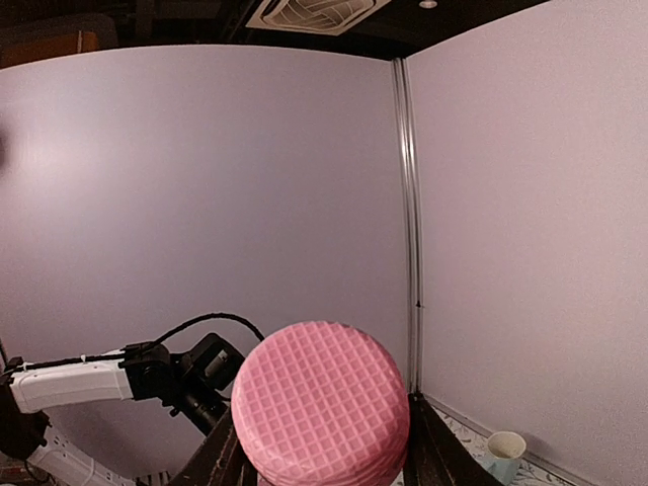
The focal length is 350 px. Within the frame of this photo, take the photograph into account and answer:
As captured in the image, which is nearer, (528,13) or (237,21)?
(528,13)

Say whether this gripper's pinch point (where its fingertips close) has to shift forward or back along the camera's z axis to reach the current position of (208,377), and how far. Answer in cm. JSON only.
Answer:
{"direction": "forward", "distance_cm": 34.9}

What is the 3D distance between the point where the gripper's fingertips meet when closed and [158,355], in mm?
408

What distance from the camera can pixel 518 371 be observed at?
2.095 ft

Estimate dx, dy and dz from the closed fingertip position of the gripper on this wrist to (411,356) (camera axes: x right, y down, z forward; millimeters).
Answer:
(248, 281, 847)

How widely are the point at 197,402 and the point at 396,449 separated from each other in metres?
0.452

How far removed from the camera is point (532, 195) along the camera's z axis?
1.902ft

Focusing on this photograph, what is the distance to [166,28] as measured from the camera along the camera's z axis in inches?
94.61

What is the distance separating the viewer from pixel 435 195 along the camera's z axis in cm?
81.1

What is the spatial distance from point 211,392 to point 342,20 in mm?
2634

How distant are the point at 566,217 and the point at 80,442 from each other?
1093mm

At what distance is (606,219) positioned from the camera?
0.449 meters

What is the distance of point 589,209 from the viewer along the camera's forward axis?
1.562 feet

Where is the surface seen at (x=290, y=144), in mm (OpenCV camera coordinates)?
(-75, -206, 713)

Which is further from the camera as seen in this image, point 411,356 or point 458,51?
point 411,356

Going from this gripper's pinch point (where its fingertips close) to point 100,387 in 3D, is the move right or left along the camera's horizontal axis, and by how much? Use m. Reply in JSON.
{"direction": "left", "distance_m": 0.303}

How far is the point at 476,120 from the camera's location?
0.666 meters

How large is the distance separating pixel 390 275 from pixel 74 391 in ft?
2.431

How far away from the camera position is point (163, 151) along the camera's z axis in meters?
0.593

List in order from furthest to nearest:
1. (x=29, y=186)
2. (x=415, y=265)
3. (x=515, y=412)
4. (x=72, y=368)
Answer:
(x=415, y=265), (x=515, y=412), (x=29, y=186), (x=72, y=368)

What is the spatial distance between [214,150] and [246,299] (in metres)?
0.311

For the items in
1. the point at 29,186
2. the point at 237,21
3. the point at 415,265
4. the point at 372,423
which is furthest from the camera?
the point at 237,21

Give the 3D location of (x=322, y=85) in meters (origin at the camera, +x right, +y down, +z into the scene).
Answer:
(-0.007, -0.354, 0.731)

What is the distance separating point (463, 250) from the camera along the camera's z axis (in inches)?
29.83

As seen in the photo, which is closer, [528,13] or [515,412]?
[528,13]

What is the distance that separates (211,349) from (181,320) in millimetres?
233

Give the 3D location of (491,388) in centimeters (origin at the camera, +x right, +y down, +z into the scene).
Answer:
(39.8, 35.2, 71.1)
